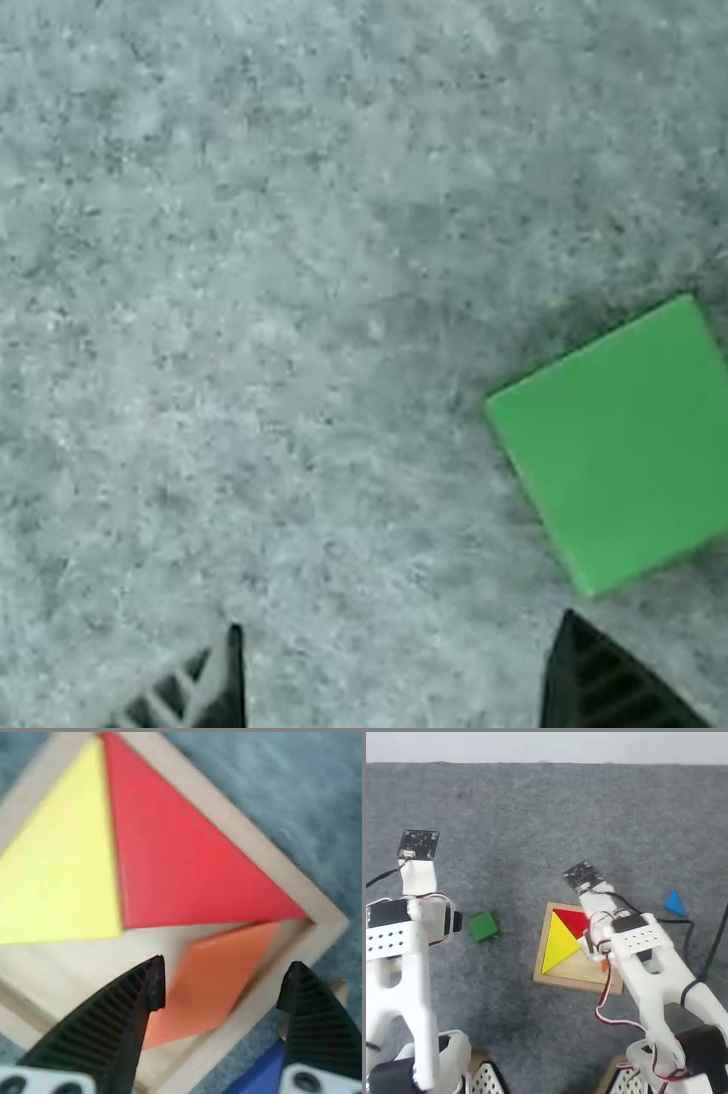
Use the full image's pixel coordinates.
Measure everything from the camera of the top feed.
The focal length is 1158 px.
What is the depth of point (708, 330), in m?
0.177
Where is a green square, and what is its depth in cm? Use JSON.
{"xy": [634, 443], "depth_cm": 17.9}
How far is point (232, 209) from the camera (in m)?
0.187
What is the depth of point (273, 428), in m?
0.190
